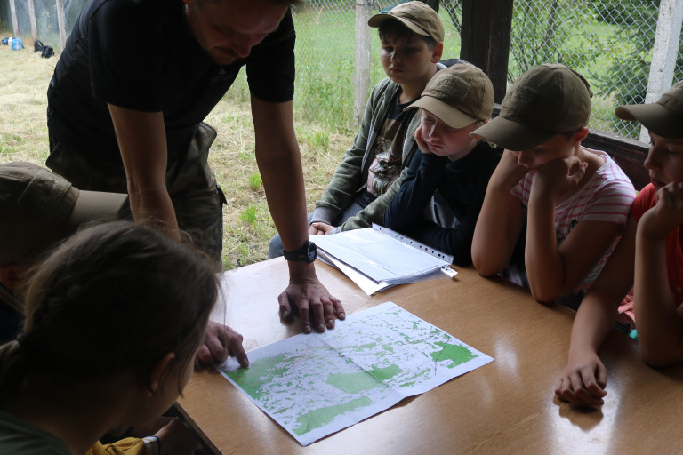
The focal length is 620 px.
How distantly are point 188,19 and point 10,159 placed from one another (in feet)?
13.6

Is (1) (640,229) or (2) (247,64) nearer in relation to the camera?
(1) (640,229)

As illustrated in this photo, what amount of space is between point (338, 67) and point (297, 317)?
5.47 m

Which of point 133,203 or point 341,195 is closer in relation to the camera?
point 133,203

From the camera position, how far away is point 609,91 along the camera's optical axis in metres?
4.99

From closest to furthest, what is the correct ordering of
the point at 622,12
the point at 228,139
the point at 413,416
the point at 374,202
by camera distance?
the point at 413,416, the point at 374,202, the point at 622,12, the point at 228,139

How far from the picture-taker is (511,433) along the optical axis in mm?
1018

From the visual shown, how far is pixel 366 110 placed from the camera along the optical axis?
2571 mm

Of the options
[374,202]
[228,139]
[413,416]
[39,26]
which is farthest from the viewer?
[39,26]

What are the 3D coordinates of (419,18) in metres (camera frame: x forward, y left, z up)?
(2.29, -0.29, 0.78)

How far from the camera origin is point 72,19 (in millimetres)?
9365

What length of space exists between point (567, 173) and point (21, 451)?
123 cm

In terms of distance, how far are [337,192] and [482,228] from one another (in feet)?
3.28

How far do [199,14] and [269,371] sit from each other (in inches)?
30.2

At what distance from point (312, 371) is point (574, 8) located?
417cm

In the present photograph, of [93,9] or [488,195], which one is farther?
[488,195]

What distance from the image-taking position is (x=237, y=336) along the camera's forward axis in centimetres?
126

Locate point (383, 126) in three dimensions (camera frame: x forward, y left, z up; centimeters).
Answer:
(246, -17, 40)

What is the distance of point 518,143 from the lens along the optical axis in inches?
56.9

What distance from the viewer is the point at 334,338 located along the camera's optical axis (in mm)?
1329

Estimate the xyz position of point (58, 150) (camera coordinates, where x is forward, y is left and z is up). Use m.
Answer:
(1.76, 0.81, 0.22)

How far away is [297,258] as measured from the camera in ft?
5.00

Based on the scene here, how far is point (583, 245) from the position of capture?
1.47m
